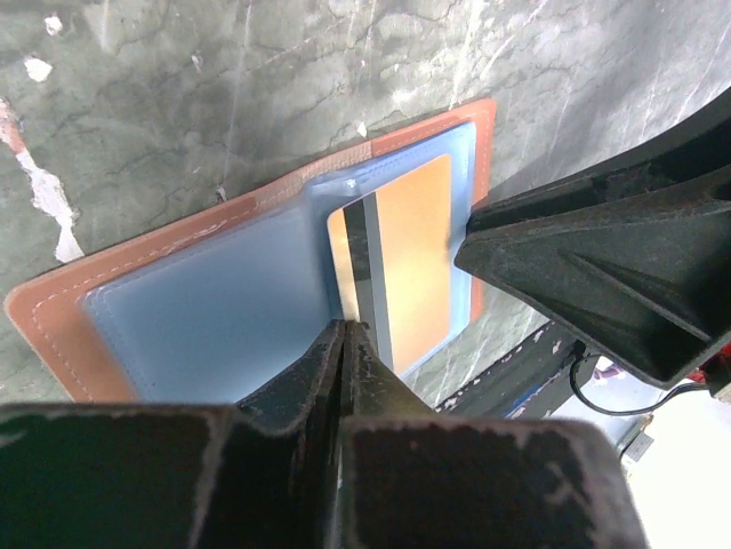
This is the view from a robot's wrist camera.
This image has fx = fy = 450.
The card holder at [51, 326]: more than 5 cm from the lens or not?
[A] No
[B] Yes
[B]
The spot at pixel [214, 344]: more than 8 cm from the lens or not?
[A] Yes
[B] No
[A]
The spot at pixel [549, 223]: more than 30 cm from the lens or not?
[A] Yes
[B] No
[B]
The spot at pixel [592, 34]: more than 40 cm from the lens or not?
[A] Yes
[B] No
[B]
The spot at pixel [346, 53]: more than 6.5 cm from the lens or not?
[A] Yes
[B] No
[A]
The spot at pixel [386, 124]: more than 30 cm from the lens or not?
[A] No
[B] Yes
[A]
